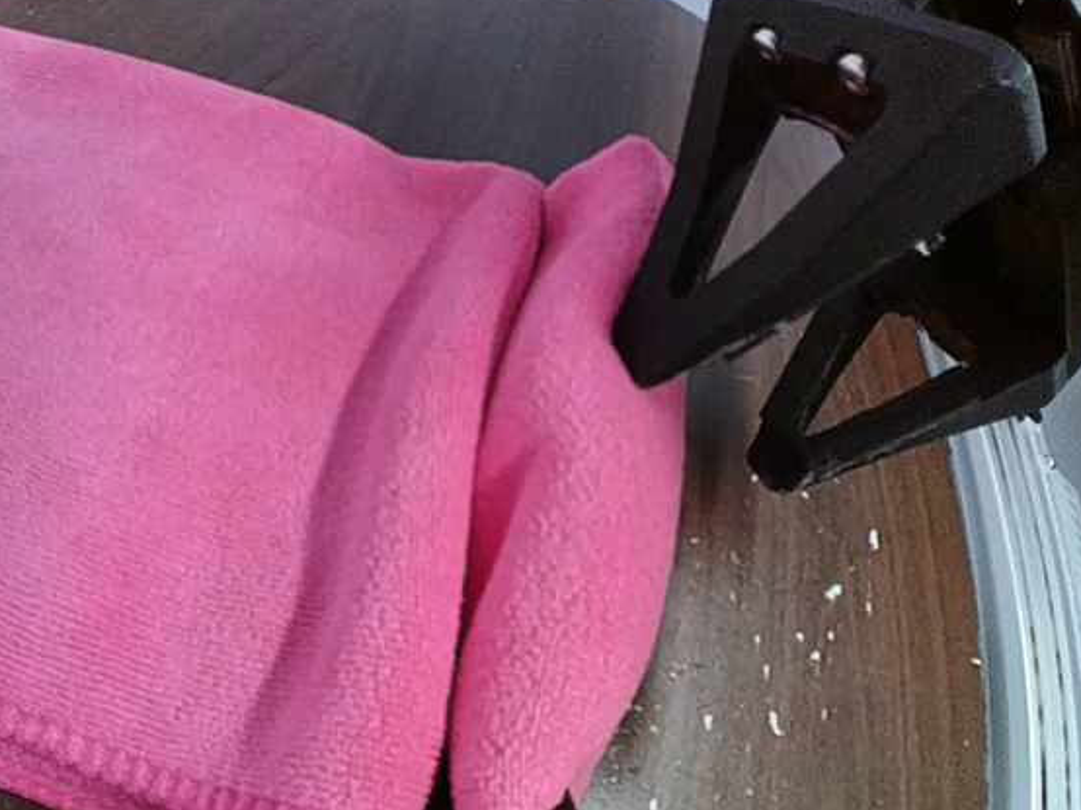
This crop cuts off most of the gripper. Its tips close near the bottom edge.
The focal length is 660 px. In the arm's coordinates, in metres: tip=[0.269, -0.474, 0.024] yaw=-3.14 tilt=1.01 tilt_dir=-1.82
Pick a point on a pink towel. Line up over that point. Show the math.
Pink towel: pixel (254, 424)
Spot straight below the gripper: (486, 800)
Offset right in the picture: about -0.046 m
Offset up in the picture: about 0.059 m
Picture right, in the arm's axes = (cos(yaw), sin(yaw)) = (cos(-3.14), sin(-3.14)) = (-1.000, -0.002)
Picture up, in the arm's axes = (-sin(yaw), cos(yaw)) = (0.002, -1.000)
Move = offset right * picture right + offset up * picture up = -0.046 * (-1.000, -0.002) + 0.059 * (0.002, -1.000) = (0.046, -0.059) m
Target = tip + move = (0.269, -0.474) + (0.046, -0.059) = (0.315, -0.533) m
Length of the move = sqrt(0.046^2 + (-0.059)^2) = 0.075 m
Lined up before the move (within 0.02 m)? 0.075 >= 0.02, so no
